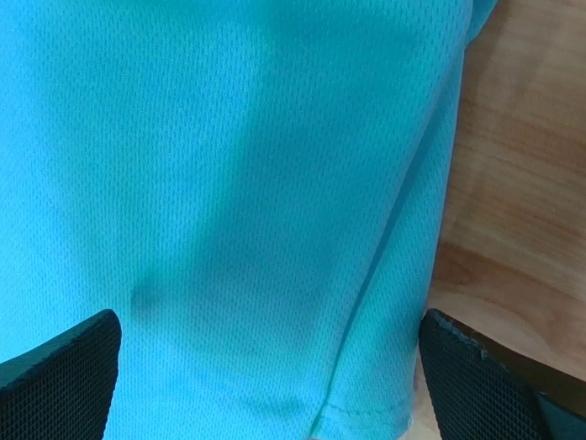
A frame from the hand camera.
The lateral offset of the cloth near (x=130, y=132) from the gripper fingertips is 4 centimeters left.
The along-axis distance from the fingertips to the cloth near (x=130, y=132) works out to 3 centimeters.
